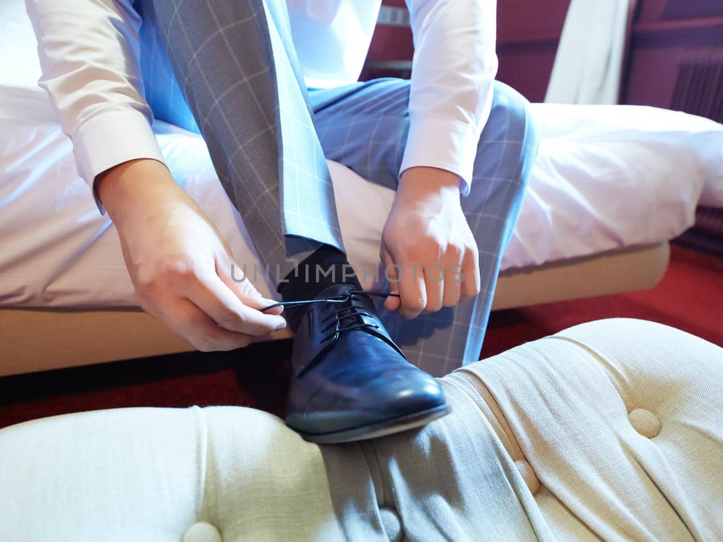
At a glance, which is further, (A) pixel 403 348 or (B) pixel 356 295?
(A) pixel 403 348

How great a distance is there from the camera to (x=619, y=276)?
1.00 meters

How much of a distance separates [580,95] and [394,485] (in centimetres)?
204

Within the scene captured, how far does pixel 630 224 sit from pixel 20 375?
3.87ft

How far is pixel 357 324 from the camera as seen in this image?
0.45m

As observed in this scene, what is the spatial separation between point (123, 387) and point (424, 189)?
66 cm

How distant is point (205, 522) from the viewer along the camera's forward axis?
0.32 meters

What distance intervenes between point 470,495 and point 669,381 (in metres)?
0.22

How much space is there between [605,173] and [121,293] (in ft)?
2.67

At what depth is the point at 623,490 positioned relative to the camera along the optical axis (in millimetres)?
359

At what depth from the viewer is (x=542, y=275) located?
0.93 metres

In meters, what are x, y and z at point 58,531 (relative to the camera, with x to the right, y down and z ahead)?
(-0.18, 0.15, 0.27)

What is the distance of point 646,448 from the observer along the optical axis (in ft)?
1.25

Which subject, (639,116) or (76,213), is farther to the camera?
(639,116)

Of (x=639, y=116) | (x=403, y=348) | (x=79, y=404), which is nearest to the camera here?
(x=403, y=348)

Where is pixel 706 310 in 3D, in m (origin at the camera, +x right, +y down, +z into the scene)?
(0.95, 0.11, 1.32)

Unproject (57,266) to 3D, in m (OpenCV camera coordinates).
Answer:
(-0.38, -0.01, 0.56)

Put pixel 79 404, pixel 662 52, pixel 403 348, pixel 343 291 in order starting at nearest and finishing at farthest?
pixel 343 291, pixel 403 348, pixel 79 404, pixel 662 52

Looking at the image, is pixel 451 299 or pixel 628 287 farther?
pixel 628 287

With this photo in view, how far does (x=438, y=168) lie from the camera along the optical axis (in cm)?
55

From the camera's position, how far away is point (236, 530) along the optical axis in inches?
12.3

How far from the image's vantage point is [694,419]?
40cm

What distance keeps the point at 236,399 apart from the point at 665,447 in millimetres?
650
